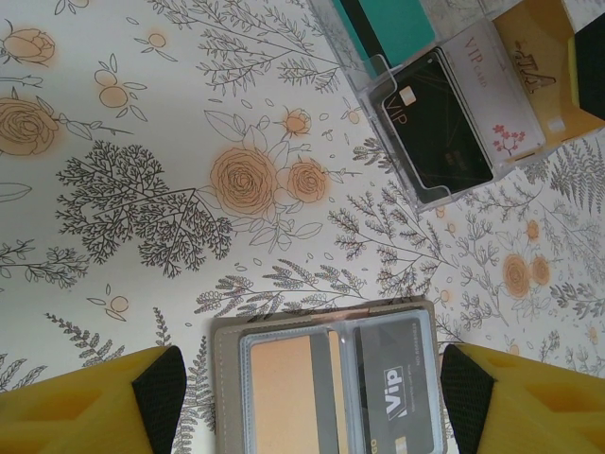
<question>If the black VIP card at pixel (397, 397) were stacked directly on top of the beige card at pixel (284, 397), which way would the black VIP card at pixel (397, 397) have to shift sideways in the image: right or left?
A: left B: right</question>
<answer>A: left</answer>
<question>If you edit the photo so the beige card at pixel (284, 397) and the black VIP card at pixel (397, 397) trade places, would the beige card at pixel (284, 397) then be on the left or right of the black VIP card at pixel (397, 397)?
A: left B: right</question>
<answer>B: right</answer>
